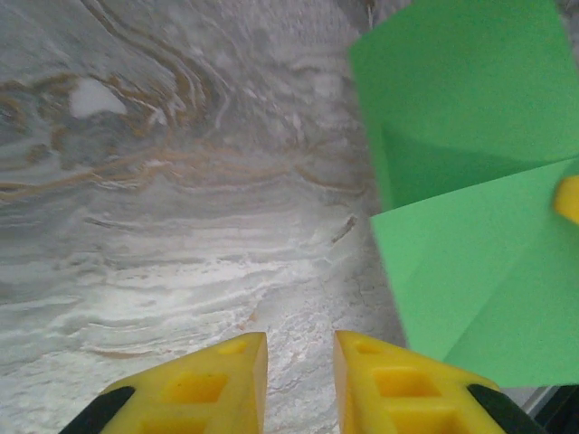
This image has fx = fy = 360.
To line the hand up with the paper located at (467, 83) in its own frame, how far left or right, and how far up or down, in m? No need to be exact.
0.08 to the right; 0.06 up
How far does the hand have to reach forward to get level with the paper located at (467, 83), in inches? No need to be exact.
5
